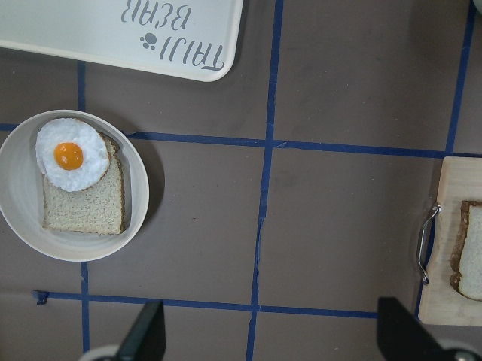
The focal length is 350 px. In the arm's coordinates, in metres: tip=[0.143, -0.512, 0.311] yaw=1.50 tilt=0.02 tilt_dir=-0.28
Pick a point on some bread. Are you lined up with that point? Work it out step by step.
Bread: at (465, 261)
Where the gripper would land: (253, 192)
Gap right in the image ~ 0.276 m
Gap up in the image ~ -0.095 m
Image right, in the arm's axes = (cos(yaw), sin(yaw)) = (cos(1.50), sin(1.50)) = (0.071, 0.997)
Image up, in the arm's axes = (-sin(yaw), cos(yaw)) = (-0.997, 0.071)
Move = gap right * image right + gap up * image up = 0.276 * (0.071, 0.997) + (-0.095) * (-0.997, 0.071) = (0.114, 0.268) m
Goal = tip + move = (0.143, -0.512) + (0.114, 0.268) = (0.257, -0.244) m
Length of the move = sqrt(0.114**2 + 0.268**2) = 0.291 m
Lined up (within 0.02 m)? 0.291 >= 0.02, so no
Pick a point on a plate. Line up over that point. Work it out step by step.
Plate: at (20, 178)
Where the gripper would land: (253, 192)
Gap right in the image ~ -0.307 m
Gap up in the image ~ 0.027 m
Image right, in the arm's axes = (cos(yaw), sin(yaw)) = (cos(1.50), sin(1.50)) = (0.071, 0.997)
Image up, in the arm's axes = (-sin(yaw), cos(yaw)) = (-0.997, 0.071)
Move = gap right * image right + gap up * image up = -0.307 * (0.071, 0.997) + 0.027 * (-0.997, 0.071) = (-0.049, -0.304) m
Goal = tip + move = (0.143, -0.512) + (-0.049, -0.304) = (0.094, -0.816) m
Length of the move = sqrt((-0.049)**2 + (-0.304)**2) = 0.308 m
Lined up before moving (within 0.02 m)? 0.308 >= 0.02, so no
